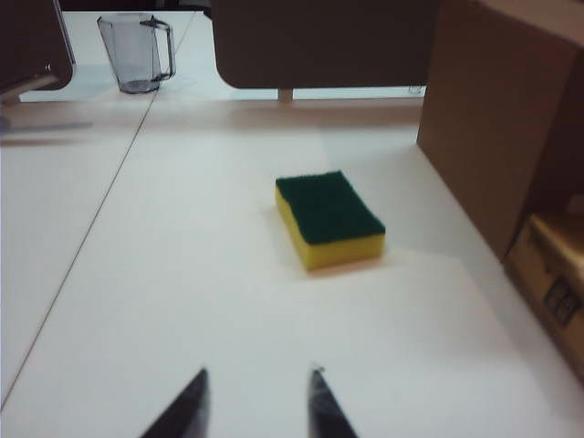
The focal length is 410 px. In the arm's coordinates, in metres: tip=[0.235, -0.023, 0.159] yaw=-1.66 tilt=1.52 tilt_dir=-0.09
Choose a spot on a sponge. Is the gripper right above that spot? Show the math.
Sponge: at (328, 218)
Going straight down, the gripper lands: below the image
Gap right in the image ≈ 0.031 m
Gap up in the image ≈ 0.239 m
Image right, in the arm's axes = (cos(yaw), sin(yaw)) = (cos(-1.66), sin(-1.66)) = (-0.089, -0.996)
Image up, in the arm's axes = (-sin(yaw), cos(yaw)) = (0.996, -0.089)
Move = gap right * image right + gap up * image up = 0.031 * (-0.089, -0.996) + 0.239 * (0.996, -0.089) = (0.235, -0.052) m
New position = tip + move = (0.235, -0.023) + (0.235, -0.052) = (0.470, -0.075) m
Length of the move = sqrt(0.235^2 + (-0.052)^2) = 0.241 m
Lined up (within 0.02 m)? 0.241 >= 0.02, so no
